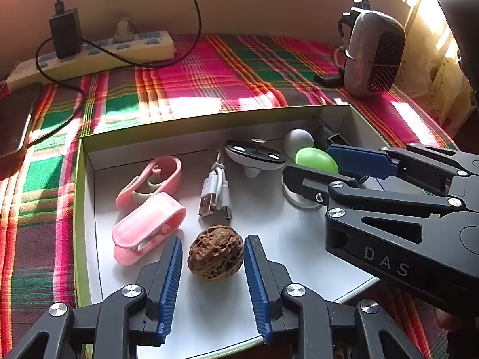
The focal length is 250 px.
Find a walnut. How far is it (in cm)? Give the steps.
Position in the image: (215, 257)
Endpoints: (215, 225), (215, 281)
Apparent size = 281 - 225 = 56 px
True size ≈ 2.9 cm
Depth = focal length · true size / apparent size = 250 · 2.9 / 56 = 12.9 cm
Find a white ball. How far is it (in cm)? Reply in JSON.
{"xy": [298, 139], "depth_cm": 18.7}
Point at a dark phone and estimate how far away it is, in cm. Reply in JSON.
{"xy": [1, 146], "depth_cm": 17.6}
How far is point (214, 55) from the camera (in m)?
0.343
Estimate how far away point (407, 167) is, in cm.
12.6
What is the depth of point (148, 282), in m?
0.086
